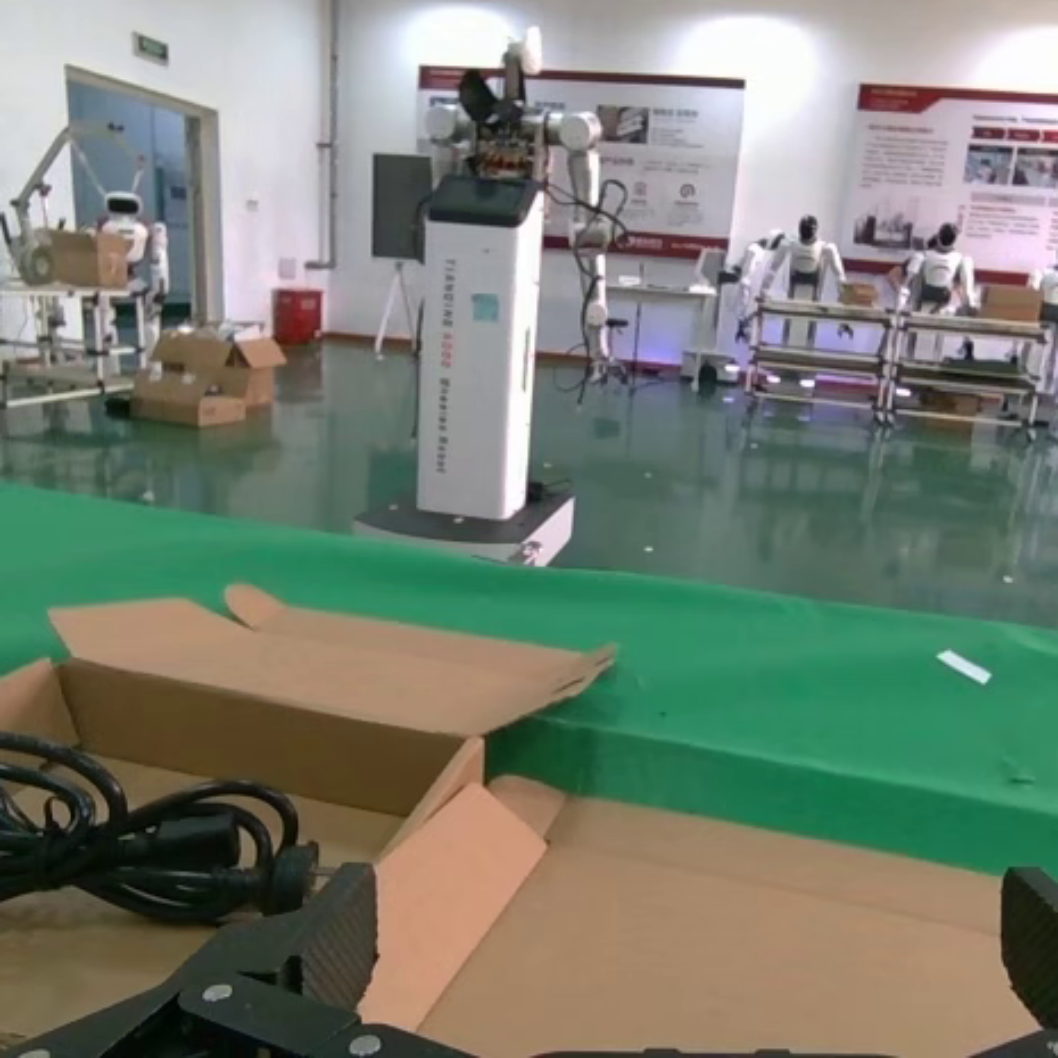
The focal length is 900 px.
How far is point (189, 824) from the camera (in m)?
0.38
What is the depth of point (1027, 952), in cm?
13.6
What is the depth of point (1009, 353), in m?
5.77
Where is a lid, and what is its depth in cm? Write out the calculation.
Location: (463, 692)
Opposite edges: (57, 632), (563, 699)
Span in the image = sqrt((563 - 57)^2 + (699 - 632)^2) = 510 px
Actual span ≈ 30.0 cm
Depth = focal length * actual span / span in the image = 900 * 30.0 / 510 = 52.9 cm
